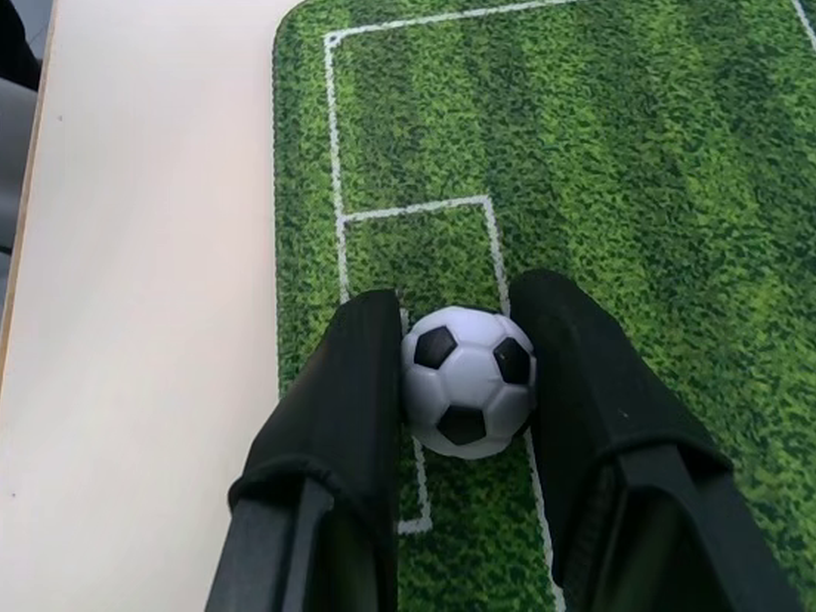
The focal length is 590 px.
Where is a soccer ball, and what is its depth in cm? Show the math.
Pixel: (467, 374)
Endpoints: (466, 458), (470, 309)
Size in pixels = √((470 − 466)² + (458 − 309)²) = 149 px
True size ≈ 2.1 cm
Depth = focal length × true size ÷ size in pixels = 590 × 2.1 ÷ 149 = 8.3 cm
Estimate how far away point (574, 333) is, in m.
0.08
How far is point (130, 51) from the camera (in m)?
0.14
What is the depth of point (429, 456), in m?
0.09
